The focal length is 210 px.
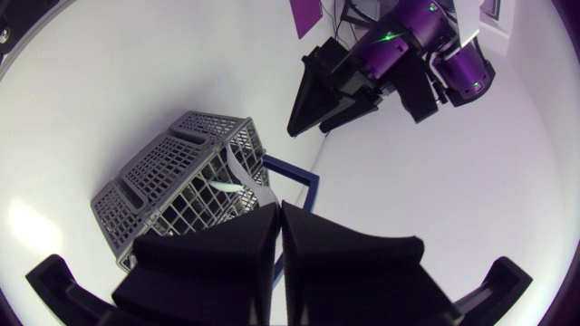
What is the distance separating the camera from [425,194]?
2.341 feet

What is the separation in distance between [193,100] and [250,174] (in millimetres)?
151

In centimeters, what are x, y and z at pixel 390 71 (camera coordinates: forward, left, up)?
(15.6, -9.7, 7.2)

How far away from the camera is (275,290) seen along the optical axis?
25.77 inches

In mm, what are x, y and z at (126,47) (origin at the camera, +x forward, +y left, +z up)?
(172, 188, 128)

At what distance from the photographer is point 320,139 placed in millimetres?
961

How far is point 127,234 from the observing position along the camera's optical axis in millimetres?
136

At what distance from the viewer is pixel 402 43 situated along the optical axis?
0.142 meters

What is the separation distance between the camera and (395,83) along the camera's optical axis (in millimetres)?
155

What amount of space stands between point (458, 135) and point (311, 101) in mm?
1115

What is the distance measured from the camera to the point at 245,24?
34.4 cm

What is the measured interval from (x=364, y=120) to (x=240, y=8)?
0.881 meters

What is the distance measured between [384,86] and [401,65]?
0.085 feet

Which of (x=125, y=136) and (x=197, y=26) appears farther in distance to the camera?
(x=197, y=26)

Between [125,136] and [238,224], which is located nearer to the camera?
[238,224]

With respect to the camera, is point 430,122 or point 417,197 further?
point 430,122

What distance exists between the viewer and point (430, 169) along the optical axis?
765mm
